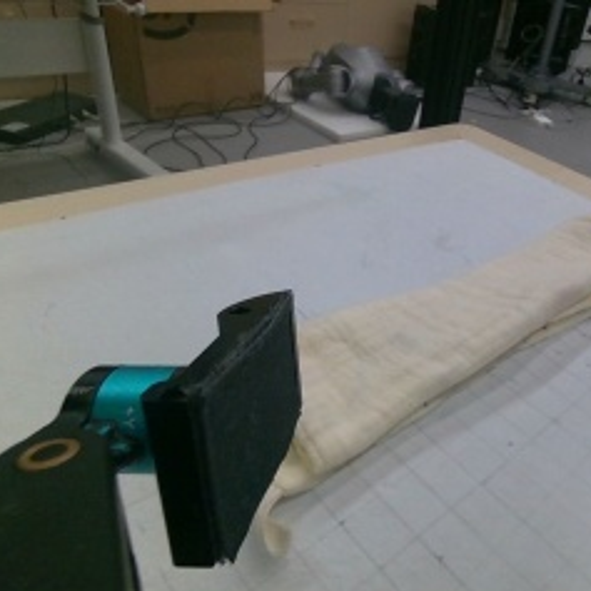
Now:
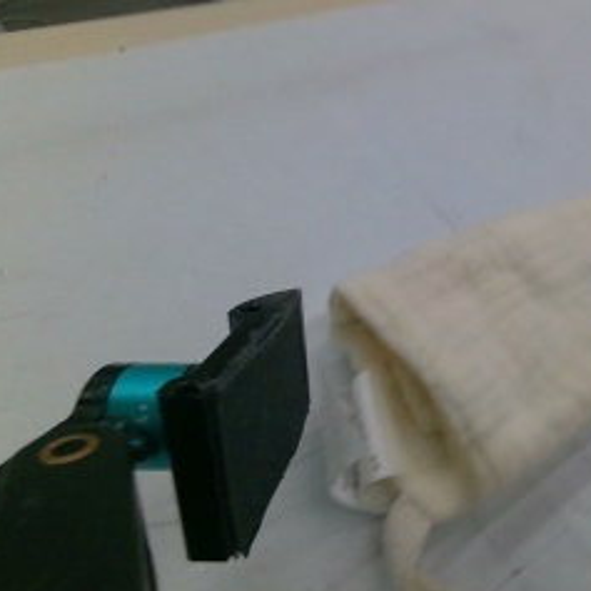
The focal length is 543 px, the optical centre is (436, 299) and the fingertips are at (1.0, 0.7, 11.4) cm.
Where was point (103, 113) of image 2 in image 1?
[50, 262]
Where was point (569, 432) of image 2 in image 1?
[374, 433]
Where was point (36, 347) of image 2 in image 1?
[3, 417]
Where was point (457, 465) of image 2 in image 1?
[299, 453]
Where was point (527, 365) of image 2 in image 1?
[349, 396]
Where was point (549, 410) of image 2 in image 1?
[362, 420]
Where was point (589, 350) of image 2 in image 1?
[391, 384]
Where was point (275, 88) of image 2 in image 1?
[183, 238]
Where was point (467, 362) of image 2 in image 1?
[307, 394]
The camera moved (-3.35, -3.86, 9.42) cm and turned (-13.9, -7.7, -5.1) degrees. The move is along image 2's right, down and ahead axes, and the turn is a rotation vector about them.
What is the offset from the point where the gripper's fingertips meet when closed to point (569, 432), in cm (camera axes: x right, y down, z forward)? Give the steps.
Same point in image 1: (374, 433)
Lens distortion: small
Without the rotation = (374, 433) rotated by (13.9, 7.7, 5.1) degrees = (443, 296)
Shift in y = 296 - 432 = -136 px
Pixels from centre = 296 - 299 = -3 px
Depth = (focal length * move down - pixels from centre * move ahead) / shift = (543 * (-3.86) - (-3) * 9.42) / (-136) = (-2095.98 - (-28.26)) / (-136) = -2067.72 / (-136) = 15.2 cm
Right of the camera = (x - centre x) * depth / focal length = (569 - 436) * 15.2 / 543 = 3.7 cm
Down from the camera = (y - centre y) * depth / focal length = (432 - 299) * 15.2 / 543 = 3.7 cm
Offset = (right, down, depth) - fingertips = (3.7, 3.7, 15.2) - (1.0, 0.7, 11.4) = (2.7, 3.0, 3.8) cm
Between the fingers? no
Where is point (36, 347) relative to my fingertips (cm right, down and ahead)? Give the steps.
Same point in image 1: (3, 417)
Lens distortion: small
Without the rotation = (3, 417) rotated by (13.9, 7.7, 5.1) degrees = (114, 247)
Shift in y = 247 - 347 = -100 px
Pixels from centre = 247 - 299 = -52 px
Depth = (focal length * move down - pixels from centre * move ahead) / shift = (543 * (-3.86) - (-52) * 9.42) / (-100) = (-2095.98 - (-489.84)) / (-100) = -1606.14 / (-100) = 16.1 cm
Right of the camera = (x - centre x) * depth / focal length = (36 - 436) * 16.1 / 543 = -11.9 cm
Down from the camera = (y - centre y) * depth / focal length = (347 - 299) * 16.1 / 543 = 1.4 cm
Offset = (right, down, depth) - fingertips = (-11.9, 1.4, 16.1) - (1.0, 0.7, 11.4) = (-12.9, 0.7, 4.7) cm
Between the fingers? no
